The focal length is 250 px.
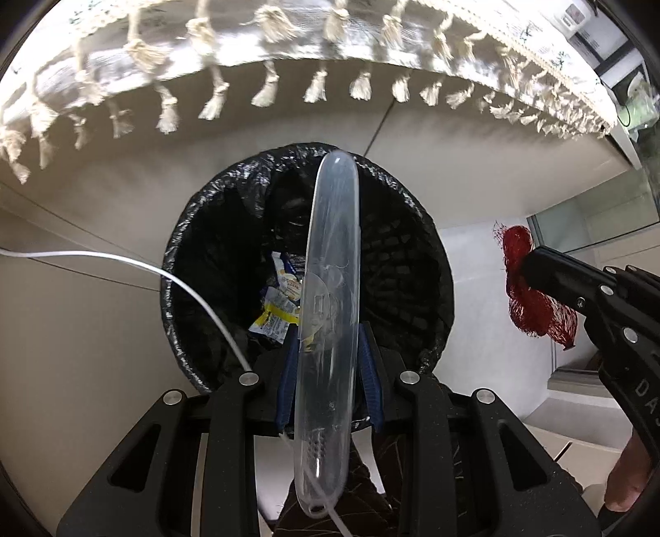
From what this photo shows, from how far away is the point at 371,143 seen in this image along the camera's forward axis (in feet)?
0.84

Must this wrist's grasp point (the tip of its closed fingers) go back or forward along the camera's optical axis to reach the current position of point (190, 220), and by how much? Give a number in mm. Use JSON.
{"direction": "forward", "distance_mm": 75}

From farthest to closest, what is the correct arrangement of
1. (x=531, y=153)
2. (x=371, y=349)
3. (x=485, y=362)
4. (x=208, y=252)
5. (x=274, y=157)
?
1. (x=485, y=362)
2. (x=531, y=153)
3. (x=208, y=252)
4. (x=274, y=157)
5. (x=371, y=349)

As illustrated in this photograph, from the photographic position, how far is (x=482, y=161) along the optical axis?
32.9cm

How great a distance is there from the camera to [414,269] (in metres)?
0.27

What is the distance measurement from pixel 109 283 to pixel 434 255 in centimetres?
49.9

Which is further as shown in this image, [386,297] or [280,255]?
[280,255]

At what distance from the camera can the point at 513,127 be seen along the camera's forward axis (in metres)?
0.23

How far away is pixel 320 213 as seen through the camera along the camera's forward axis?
0.14m

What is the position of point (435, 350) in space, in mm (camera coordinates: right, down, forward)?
(106, 78, 226)

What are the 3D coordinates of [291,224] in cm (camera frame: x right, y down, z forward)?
(-4.6, -6.0, 32.3)

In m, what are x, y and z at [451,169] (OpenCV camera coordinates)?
(0.196, -0.162, 0.347)

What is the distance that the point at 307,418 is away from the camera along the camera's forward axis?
107 millimetres

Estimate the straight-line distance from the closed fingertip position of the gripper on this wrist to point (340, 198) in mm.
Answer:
76

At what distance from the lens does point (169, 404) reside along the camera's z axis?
2.32 inches

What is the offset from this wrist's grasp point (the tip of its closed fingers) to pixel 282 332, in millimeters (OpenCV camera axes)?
(-77, 70, 291)

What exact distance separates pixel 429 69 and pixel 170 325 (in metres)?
0.28

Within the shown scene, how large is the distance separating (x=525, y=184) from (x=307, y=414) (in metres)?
0.69

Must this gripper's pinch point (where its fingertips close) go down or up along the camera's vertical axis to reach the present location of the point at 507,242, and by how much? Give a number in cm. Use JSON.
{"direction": "up", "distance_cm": 5.0}

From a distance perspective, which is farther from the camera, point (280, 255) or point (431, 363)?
point (280, 255)

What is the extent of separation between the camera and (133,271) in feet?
1.35

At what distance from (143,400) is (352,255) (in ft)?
1.58

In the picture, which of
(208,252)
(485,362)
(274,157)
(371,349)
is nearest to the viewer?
(371,349)

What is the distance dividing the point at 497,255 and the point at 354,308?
116.4 cm

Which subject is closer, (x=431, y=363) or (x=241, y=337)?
(x=431, y=363)

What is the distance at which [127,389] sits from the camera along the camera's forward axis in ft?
0.98

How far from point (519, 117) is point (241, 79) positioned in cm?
26.7
